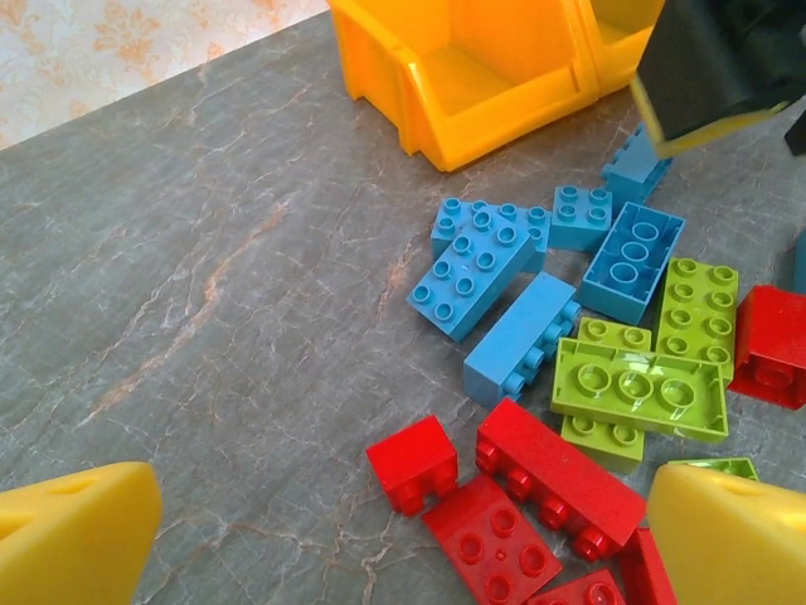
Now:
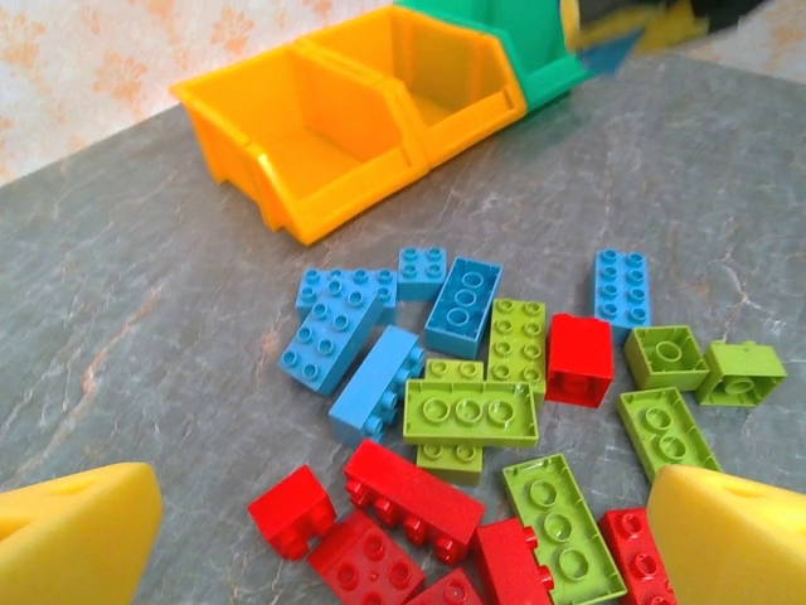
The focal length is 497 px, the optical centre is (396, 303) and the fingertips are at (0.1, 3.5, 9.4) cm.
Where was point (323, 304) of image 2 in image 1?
[466, 237]
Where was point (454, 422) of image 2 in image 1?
[613, 396]
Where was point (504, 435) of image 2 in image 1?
[679, 423]
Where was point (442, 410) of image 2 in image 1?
[601, 379]
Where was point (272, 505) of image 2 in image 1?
[393, 453]
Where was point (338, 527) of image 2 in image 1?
[459, 489]
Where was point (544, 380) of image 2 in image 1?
[732, 363]
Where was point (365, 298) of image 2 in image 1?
[518, 236]
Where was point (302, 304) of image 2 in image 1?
[439, 236]
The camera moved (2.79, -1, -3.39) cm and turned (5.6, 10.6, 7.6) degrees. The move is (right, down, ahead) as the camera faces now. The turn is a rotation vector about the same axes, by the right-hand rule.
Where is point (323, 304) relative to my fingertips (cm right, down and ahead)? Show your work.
Match in image 1: (466, 237)
Lens distortion: small
Without the rotation = (466, 237) rotated by (-5.6, -10.6, -7.6) degrees = (368, 284)
Disparity in x = 368 - 323 = 45 px
Pixels from centre = 368 - 396 = -28 px
Depth = (focal length * move right - pixels from centre * move ahead) / disparity = (497 * 2.79 - (-28) * (-3.39)) / 45 = (1386.63 - 94.92) / 45 = 1291.71 / 45 = 28.7 cm
Right of the camera = (x - centre x) * depth / focal length = (323 - 396) * 28.7 / 497 = -4.2 cm
Down from the camera = (y - centre y) * depth / focal length = (304 - 303) * 28.7 / 497 = 0.1 cm
Offset = (right, down, depth) - fingertips = (-4.2, 0.1, 28.7) - (0.1, 3.5, 9.4) = (-4.3, -3.4, 19.3) cm
Between the fingers? no
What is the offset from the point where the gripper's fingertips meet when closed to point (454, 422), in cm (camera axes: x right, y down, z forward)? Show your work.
Match in image 1: (613, 396)
Lens distortion: small
Without the rotation = (613, 396) rotated by (-5.6, -10.6, -7.6) degrees = (527, 417)
Disparity in x = 527 - 454 = 73 px
Pixels from centre = 527 - 396 = 131 px
Depth = (focal length * move right - pixels from centre * move ahead) / disparity = (497 * 2.79 - 131 * (-3.39)) / 73 = (1386.63 - (-444.09)) / 73 = 1830.72 / 73 = 25.1 cm
Right of the camera = (x - centre x) * depth / focal length = (454 - 396) * 25.1 / 497 = 2.9 cm
Down from the camera = (y - centre y) * depth / focal length = (422 - 303) * 25.1 / 497 = 6.0 cm
Offset = (right, down, depth) - fingertips = (2.9, 6.0, 25.1) - (0.1, 3.5, 9.4) = (2.8, 2.5, 15.7) cm
Between the fingers? no
